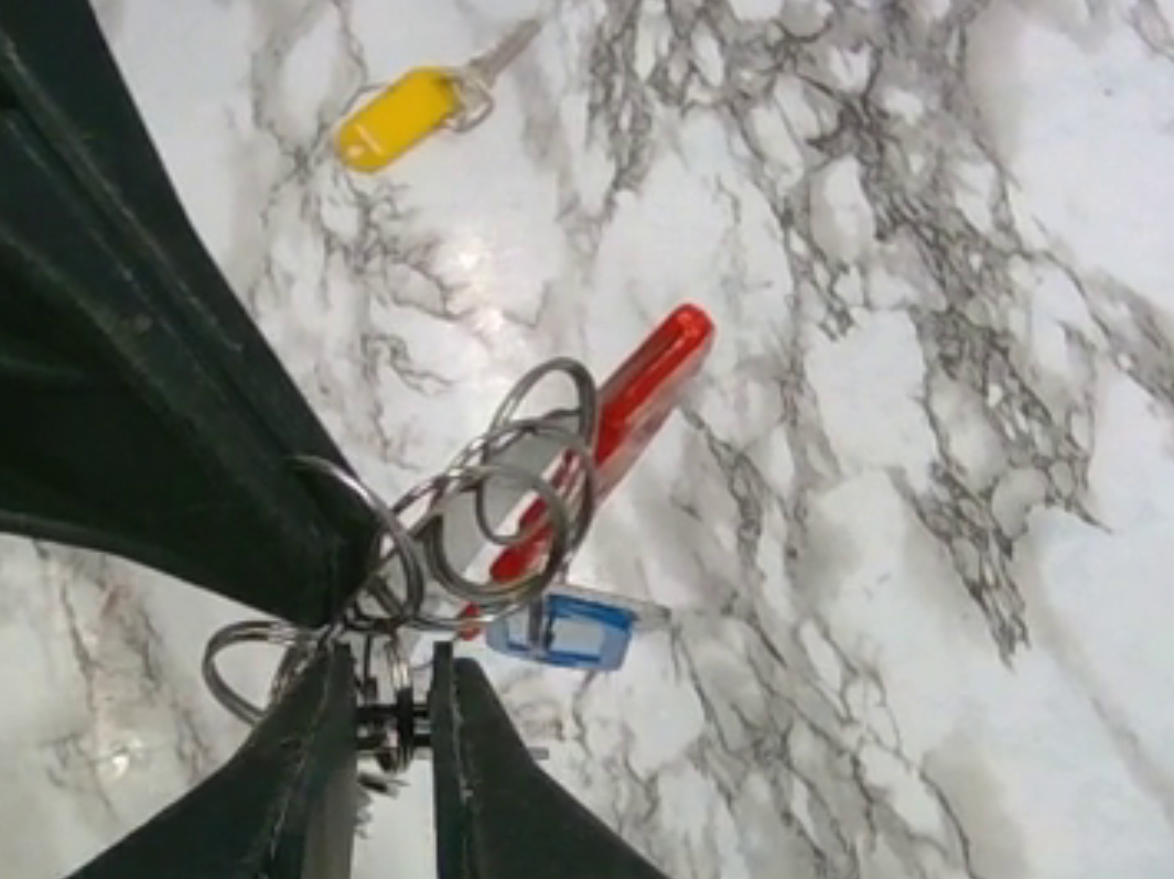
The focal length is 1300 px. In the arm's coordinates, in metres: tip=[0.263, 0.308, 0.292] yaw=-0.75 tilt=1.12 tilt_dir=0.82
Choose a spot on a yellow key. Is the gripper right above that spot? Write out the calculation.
Yellow key: pixel (421, 104)
Going straight down, the gripper lands at: (395, 687)
Gap right in the picture ≈ -0.003 m
Gap up in the picture ≈ 0.241 m
Picture right, in the arm's axes = (cos(yaw), sin(yaw)) = (cos(-0.75), sin(-0.75)) = (0.732, -0.682)
Picture up, in the arm's axes = (-sin(yaw), cos(yaw)) = (0.682, 0.732)
Move = gap right × picture right + gap up × picture up = -0.003 × (0.732, -0.682) + 0.241 × (0.682, 0.732) = (0.162, 0.178) m
New position = tip + move = (0.263, 0.308) + (0.162, 0.178) = (0.425, 0.486) m
Length of the move = √(0.162² + 0.178²) = 0.241 m
Lined up (within 0.02 m)? 0.241 ≥ 0.02, so no
